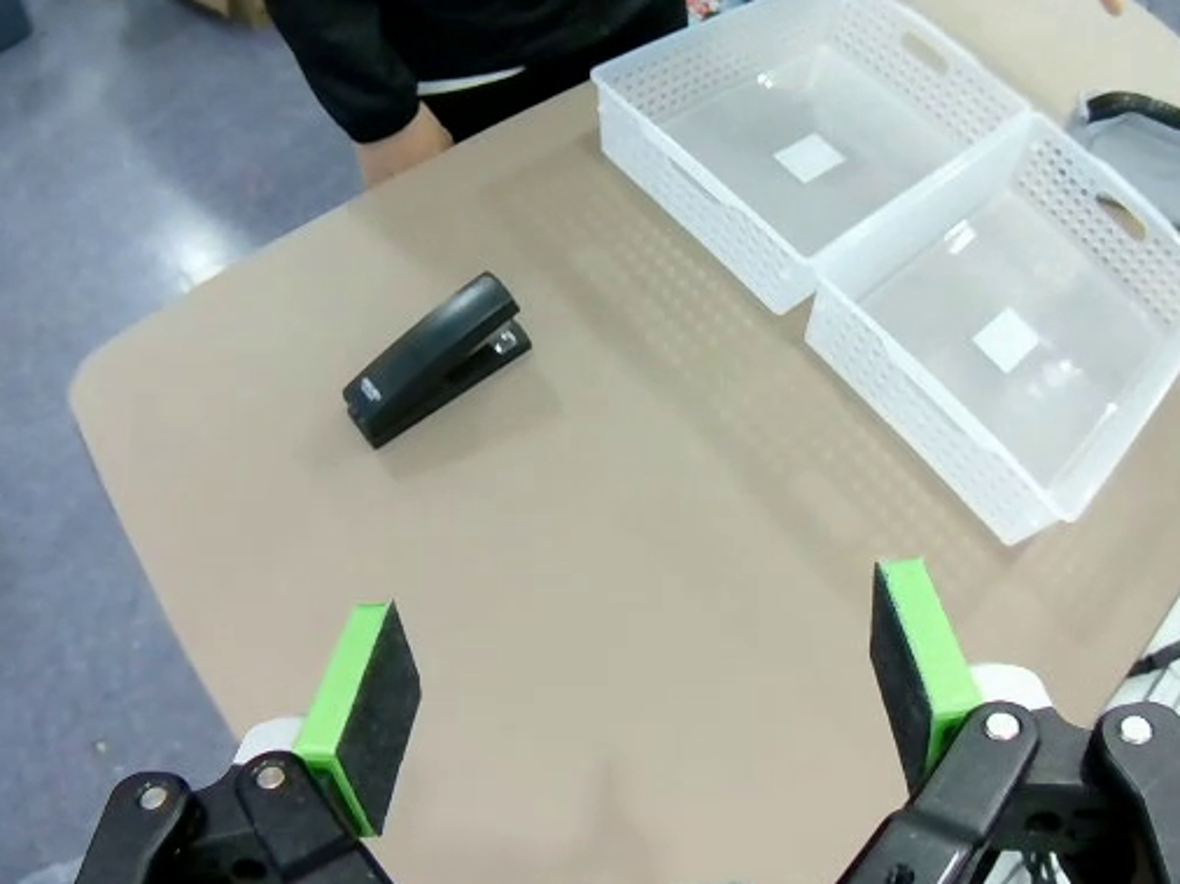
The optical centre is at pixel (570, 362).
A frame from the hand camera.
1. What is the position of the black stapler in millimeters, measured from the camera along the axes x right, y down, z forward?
-60, -15, 480
